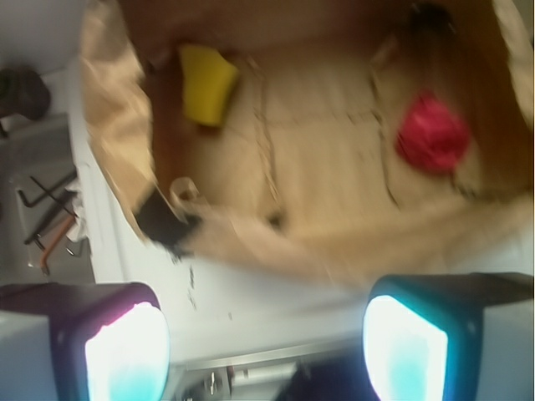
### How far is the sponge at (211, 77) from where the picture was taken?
~24.2cm

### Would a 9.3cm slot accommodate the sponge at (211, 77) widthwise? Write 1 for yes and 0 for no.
1

